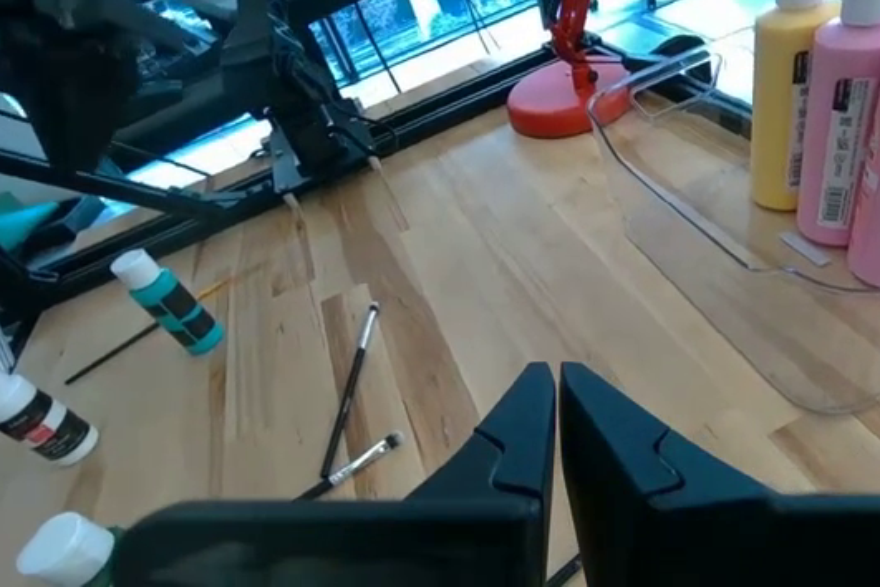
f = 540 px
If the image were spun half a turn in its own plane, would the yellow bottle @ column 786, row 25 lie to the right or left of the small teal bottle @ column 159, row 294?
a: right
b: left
b
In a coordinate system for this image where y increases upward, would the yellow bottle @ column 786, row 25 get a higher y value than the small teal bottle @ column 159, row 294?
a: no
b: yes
b
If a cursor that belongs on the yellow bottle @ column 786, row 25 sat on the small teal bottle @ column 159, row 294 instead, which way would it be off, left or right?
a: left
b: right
a
